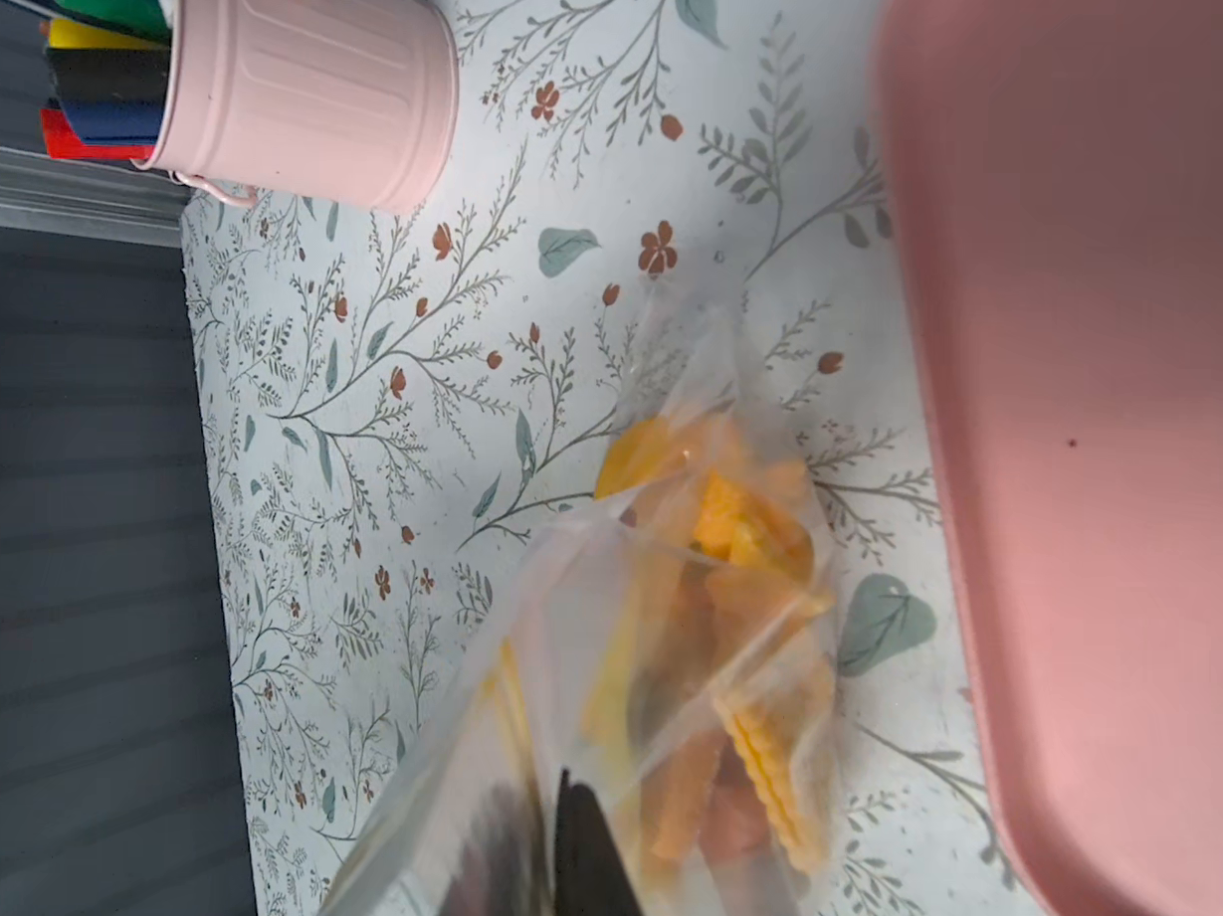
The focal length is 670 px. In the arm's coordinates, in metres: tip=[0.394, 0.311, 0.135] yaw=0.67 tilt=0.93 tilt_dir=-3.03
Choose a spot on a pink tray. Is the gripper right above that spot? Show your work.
Pink tray: pixel (1207, 56)
Going straight down, the gripper lands at: (893, 645)
Error right in the image ≈ 0.057 m
Error up in the image ≈ 0.118 m
Image right, in the arm's axes = (cos(yaw), sin(yaw)) = (cos(0.67), sin(0.67)) = (0.784, 0.621)
Image up, in the arm's axes = (-sin(yaw), cos(yaw)) = (-0.621, 0.784)
Move = error right × image right + error up × image up = 0.057 × (0.784, 0.621) + 0.118 × (-0.621, 0.784) = (-0.029, 0.128) m
New position = tip + move = (0.394, 0.311) + (-0.029, 0.128) = (0.365, 0.439) m
Length of the move = √((-0.029)² + 0.128²) = 0.131 m
Lined up (within 0.02 m)? 0.131 ≥ 0.02, so no
